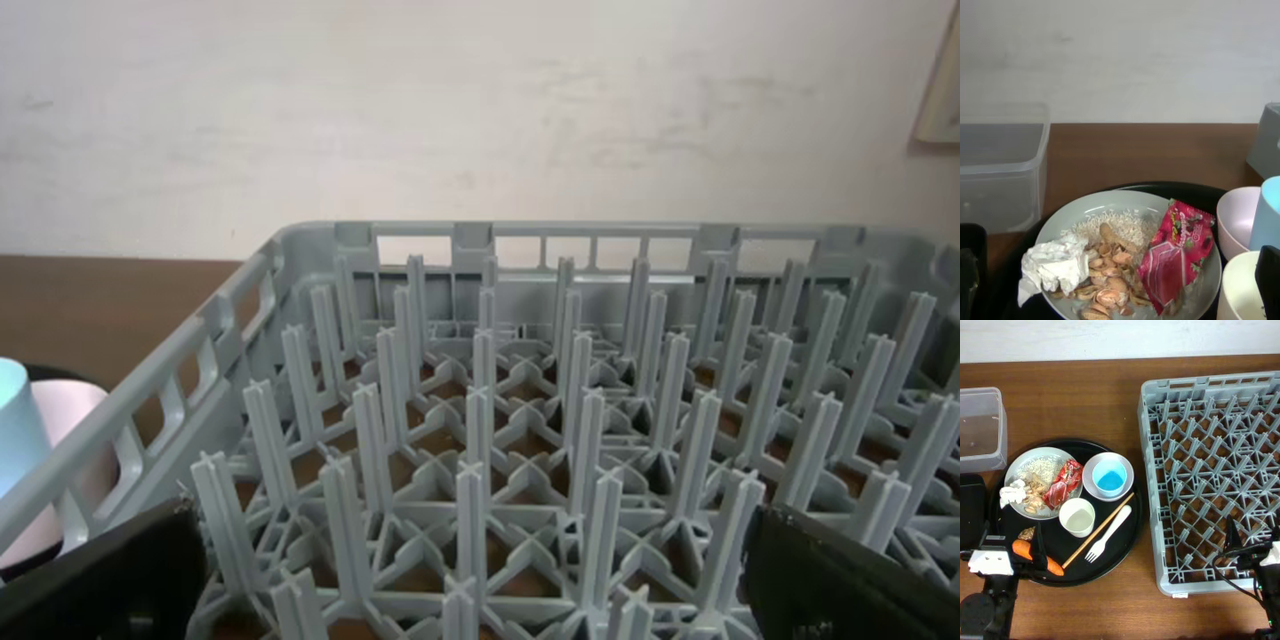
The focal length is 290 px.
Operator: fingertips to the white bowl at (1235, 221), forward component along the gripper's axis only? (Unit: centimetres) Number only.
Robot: 19.7
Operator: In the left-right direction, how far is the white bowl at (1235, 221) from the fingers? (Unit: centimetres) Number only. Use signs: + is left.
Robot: -13.5
